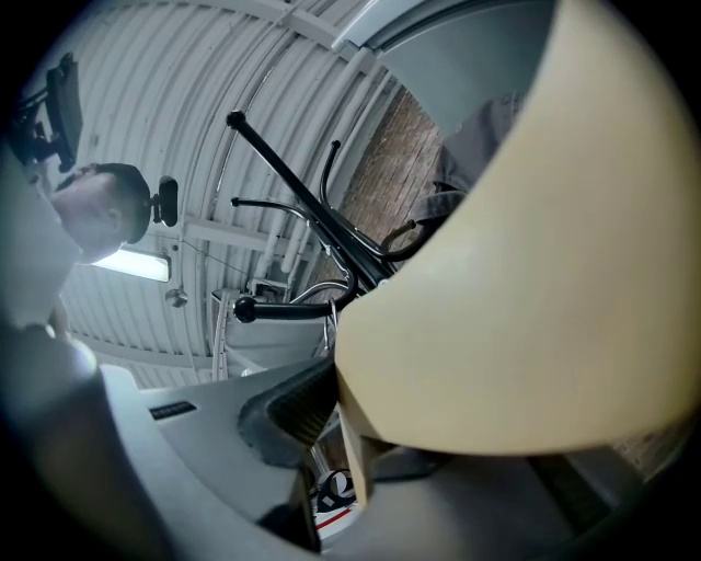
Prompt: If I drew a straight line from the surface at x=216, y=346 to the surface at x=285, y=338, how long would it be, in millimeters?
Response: Around 429 millimeters.

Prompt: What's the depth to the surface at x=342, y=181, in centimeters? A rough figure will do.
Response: Its depth is about 120 centimeters.

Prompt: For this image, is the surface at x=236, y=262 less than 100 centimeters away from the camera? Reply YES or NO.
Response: NO

